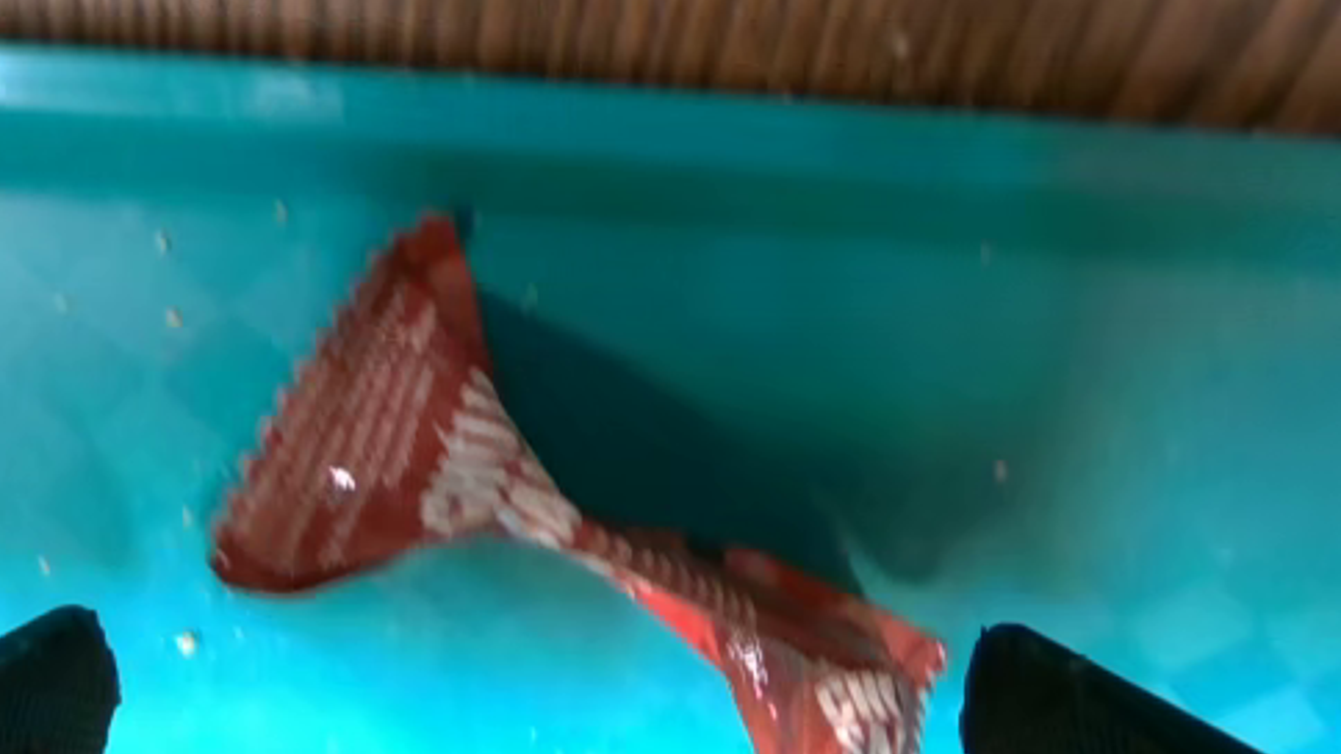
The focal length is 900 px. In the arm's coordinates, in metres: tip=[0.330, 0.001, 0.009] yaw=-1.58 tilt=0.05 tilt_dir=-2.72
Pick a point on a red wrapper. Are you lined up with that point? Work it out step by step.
Red wrapper: pixel (392, 467)
Where the gripper would land: (529, 567)
Error right in the picture: about -0.013 m
Error up in the picture: about 0.026 m
Picture right, in the arm's axes = (cos(yaw), sin(yaw)) = (cos(-1.58), sin(-1.58)) = (-0.009, -1.000)
Picture up, in the arm's axes = (-sin(yaw), cos(yaw)) = (1.000, -0.009)
Move = error right * picture right + error up * picture up = -0.013 * (-0.009, -1.000) + 0.026 * (1.000, -0.009) = (0.026, 0.013) m
New position = tip + move = (0.330, 0.001) + (0.026, 0.013) = (0.356, 0.014) m
Distance to move = sqrt(0.026^2 + 0.013^2) = 0.029 m
Lined up (within 0.02 m)? 0.029 >= 0.02, so no
